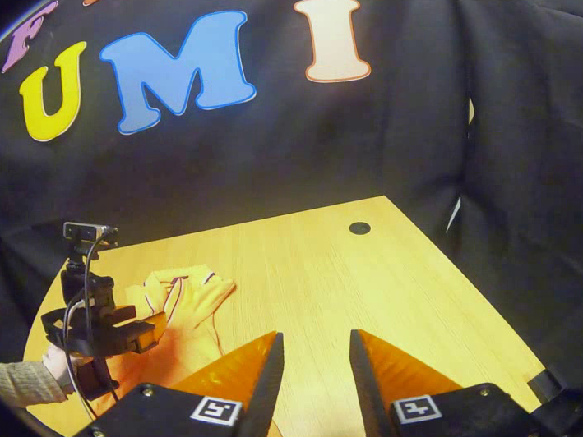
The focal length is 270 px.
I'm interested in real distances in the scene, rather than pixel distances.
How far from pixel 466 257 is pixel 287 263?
1.843 ft

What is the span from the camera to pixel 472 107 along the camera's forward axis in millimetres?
547

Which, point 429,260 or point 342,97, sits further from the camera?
point 342,97

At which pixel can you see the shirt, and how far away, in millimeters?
(186, 316), 438 millimeters

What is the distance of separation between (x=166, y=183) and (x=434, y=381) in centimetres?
72.5

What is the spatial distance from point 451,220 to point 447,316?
553 mm

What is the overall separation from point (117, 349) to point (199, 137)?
0.55 meters

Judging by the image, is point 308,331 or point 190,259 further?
point 190,259

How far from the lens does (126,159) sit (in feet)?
1.94

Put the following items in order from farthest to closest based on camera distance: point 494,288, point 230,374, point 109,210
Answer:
point 109,210 > point 494,288 > point 230,374

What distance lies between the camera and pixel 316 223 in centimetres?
69.9

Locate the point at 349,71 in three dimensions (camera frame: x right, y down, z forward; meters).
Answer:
(0.135, -0.418, 0.553)

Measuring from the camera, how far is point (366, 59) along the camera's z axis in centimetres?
53.2

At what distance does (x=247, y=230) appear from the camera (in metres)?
0.72

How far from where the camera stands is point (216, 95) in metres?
0.55

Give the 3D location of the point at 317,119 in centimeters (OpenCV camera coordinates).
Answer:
(6.2, -28.5, 62.3)

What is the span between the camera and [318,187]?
73.5cm

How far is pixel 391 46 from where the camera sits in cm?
50.6
